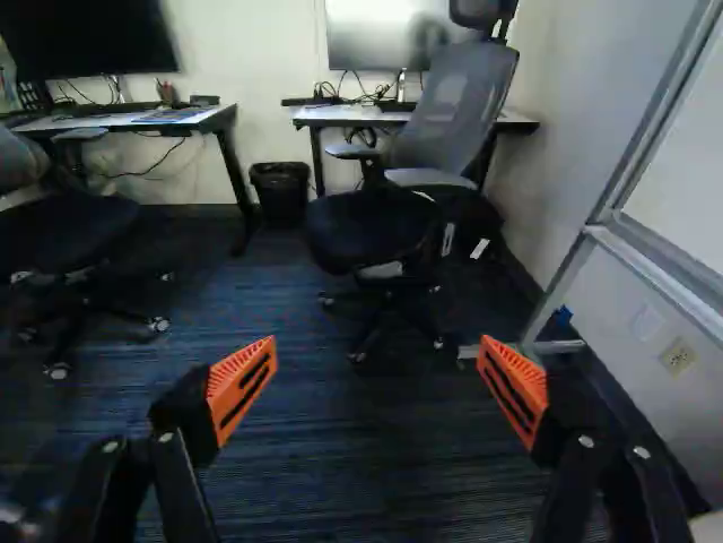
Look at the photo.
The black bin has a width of 34 centimetres.
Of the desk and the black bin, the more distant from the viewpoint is the black bin.
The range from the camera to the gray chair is 87 centimetres.
